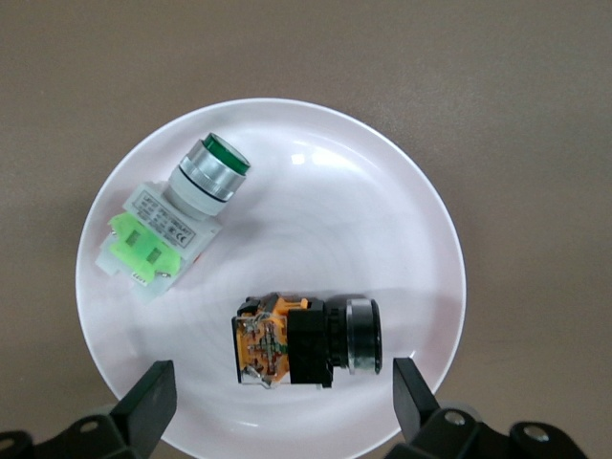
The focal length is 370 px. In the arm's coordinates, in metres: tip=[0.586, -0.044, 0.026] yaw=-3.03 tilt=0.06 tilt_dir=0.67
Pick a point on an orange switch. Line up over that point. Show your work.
Orange switch: pixel (306, 340)
Spot straight below the gripper: (284, 362)
Offset right in the picture: about 0.009 m
Offset up in the picture: about 0.010 m
Picture right, in the arm's axes = (cos(yaw), sin(yaw)) = (cos(-3.03), sin(-3.03)) = (-0.994, -0.111)
Picture up, in the arm's axes = (-sin(yaw), cos(yaw)) = (0.111, -0.994)
Move = offset right * picture right + offset up * picture up = 0.009 * (-0.994, -0.111) + 0.010 * (0.111, -0.994) = (-0.008, -0.011) m
Goal = tip + move = (0.586, -0.044) + (-0.008, -0.011) = (0.578, -0.055) m
Length of the move = sqrt((-0.008)^2 + (-0.011)^2) = 0.014 m
Lined up before moving (within 0.02 m)? 0.014 < 0.02, so yes
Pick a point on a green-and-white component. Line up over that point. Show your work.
Green-and-white component: pixel (177, 220)
Spot straight below the gripper: (284, 362)
Offset right in the picture: about -0.045 m
Offset up in the picture: about 0.064 m
Picture right, in the arm's axes = (cos(yaw), sin(yaw)) = (cos(-3.03), sin(-3.03)) = (-0.994, -0.111)
Picture up, in the arm's axes = (-sin(yaw), cos(yaw)) = (0.111, -0.994)
Move = offset right * picture right + offset up * picture up = -0.045 * (-0.994, -0.111) + 0.064 * (0.111, -0.994) = (0.052, -0.059) m
Goal = tip + move = (0.586, -0.044) + (0.052, -0.059) = (0.638, -0.103) m
Length of the move = sqrt(0.052^2 + (-0.059)^2) = 0.079 m
Lined up before moving (within 0.02 m)? 0.079 >= 0.02, so no
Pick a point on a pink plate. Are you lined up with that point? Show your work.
Pink plate: pixel (382, 220)
Spot straight below the gripper: (284, 362)
Offset right in the picture: about 0.047 m
Offset up in the picture: about 0.060 m
Picture right, in the arm's axes = (cos(yaw), sin(yaw)) = (cos(-3.03), sin(-3.03)) = (-0.994, -0.111)
Picture up, in the arm's axes = (-sin(yaw), cos(yaw)) = (0.111, -0.994)
Move = offset right * picture right + offset up * picture up = 0.047 * (-0.994, -0.111) + 0.060 * (0.111, -0.994) = (-0.040, -0.065) m
Goal = tip + move = (0.586, -0.044) + (-0.040, -0.065) = (0.546, -0.109) m
Length of the move = sqrt((-0.040)^2 + (-0.065)^2) = 0.076 m
Lined up (within 0.02 m)? 0.076 >= 0.02, so no
